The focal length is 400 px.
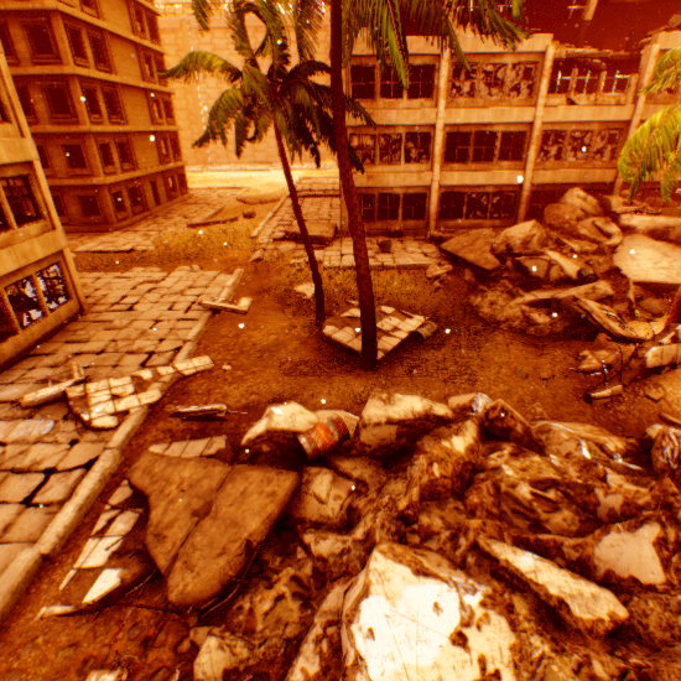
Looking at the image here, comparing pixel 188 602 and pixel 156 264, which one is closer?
pixel 188 602

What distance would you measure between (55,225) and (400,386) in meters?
13.5

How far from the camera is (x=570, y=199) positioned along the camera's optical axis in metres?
20.0

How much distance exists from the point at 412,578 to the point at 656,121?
47.9ft

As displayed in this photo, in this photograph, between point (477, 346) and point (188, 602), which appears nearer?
point (188, 602)

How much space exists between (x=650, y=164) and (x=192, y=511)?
13808 mm

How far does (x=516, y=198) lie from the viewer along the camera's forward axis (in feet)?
71.2

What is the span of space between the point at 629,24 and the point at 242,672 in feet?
136

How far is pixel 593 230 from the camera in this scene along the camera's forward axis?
18.8 metres

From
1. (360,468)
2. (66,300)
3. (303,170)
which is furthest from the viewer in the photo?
(303,170)

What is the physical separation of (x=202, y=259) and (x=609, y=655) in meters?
21.8

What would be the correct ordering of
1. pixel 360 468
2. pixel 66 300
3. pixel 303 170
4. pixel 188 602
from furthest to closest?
pixel 303 170, pixel 66 300, pixel 360 468, pixel 188 602

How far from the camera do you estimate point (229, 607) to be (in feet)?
19.0

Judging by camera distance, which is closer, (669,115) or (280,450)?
(280,450)

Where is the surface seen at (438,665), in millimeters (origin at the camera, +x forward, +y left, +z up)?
(4077, -988, -3238)

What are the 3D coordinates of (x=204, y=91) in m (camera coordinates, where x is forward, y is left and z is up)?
(57.23, 19.92, 36.83)

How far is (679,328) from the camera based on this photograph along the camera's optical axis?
1013 cm

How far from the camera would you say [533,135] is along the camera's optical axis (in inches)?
787

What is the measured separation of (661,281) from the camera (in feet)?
50.3

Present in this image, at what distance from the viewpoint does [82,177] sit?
26263 mm

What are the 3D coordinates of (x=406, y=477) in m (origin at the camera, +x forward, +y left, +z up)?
(6.65, -1.10, -2.25)

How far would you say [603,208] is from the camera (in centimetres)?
2044

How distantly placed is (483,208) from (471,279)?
44.9 ft
